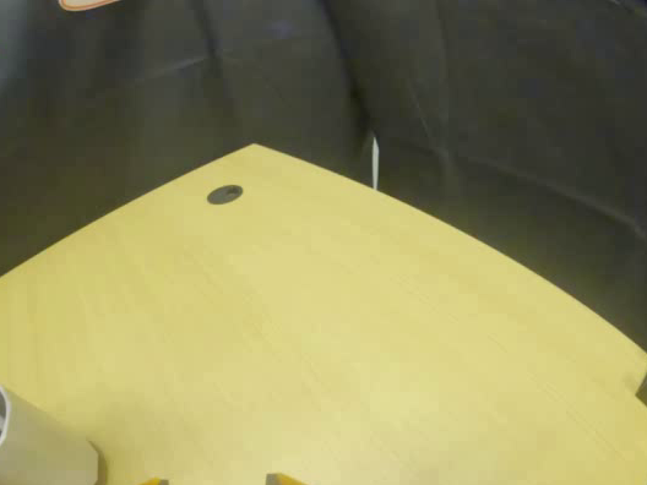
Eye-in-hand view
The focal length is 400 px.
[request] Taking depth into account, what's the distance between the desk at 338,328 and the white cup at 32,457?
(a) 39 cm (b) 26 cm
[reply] (b)
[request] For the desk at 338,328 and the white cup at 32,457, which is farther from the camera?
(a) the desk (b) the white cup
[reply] (a)
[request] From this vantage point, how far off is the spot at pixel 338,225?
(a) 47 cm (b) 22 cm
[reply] (a)
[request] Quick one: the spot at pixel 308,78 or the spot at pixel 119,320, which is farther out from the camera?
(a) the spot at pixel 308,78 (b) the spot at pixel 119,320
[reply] (a)
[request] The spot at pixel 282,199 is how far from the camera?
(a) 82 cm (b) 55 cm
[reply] (b)
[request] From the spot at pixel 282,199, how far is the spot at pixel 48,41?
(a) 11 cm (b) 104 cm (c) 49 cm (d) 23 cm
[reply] (c)
